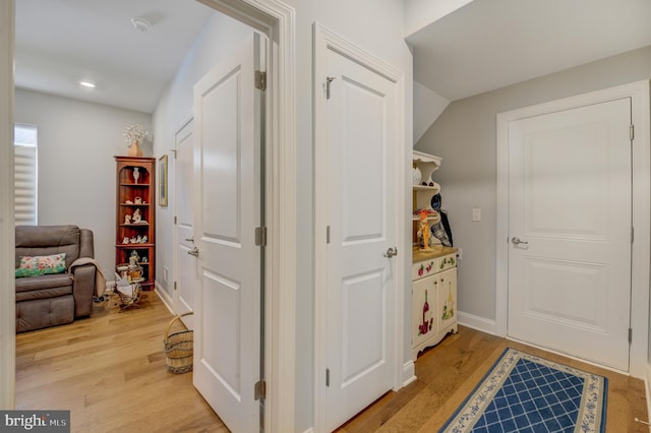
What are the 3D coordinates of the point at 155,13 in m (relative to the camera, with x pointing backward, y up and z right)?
(-2.20, 1.60, -1.34)

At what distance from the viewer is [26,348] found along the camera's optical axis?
94.0 inches

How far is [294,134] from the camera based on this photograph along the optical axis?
4.19 ft

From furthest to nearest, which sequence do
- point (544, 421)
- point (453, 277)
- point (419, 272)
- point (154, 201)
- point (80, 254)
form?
1. point (154, 201)
2. point (80, 254)
3. point (453, 277)
4. point (419, 272)
5. point (544, 421)

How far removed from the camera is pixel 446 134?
3.02 m

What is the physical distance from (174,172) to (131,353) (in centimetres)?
184

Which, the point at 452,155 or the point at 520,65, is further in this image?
the point at 452,155

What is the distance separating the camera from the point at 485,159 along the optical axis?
8.96 feet

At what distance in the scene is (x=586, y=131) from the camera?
2.20 metres

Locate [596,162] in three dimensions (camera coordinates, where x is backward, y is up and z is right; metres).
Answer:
(-2.15, 0.42, 2.09)

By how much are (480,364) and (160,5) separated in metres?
3.67

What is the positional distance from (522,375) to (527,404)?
0.34 meters

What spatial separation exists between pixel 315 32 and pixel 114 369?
8.71 ft

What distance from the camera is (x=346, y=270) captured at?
1.54 meters

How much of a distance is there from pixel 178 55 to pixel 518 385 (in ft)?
13.3

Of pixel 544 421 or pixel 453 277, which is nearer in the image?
pixel 544 421

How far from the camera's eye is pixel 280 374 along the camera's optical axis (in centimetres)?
125

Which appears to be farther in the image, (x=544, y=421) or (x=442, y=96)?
(x=442, y=96)

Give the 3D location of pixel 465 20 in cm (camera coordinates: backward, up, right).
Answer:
(-171, 120, 86)

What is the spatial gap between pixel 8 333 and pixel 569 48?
3.20m

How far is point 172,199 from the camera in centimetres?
326

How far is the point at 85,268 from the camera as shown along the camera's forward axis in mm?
3068

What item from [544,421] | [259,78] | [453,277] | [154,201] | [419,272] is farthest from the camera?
[154,201]
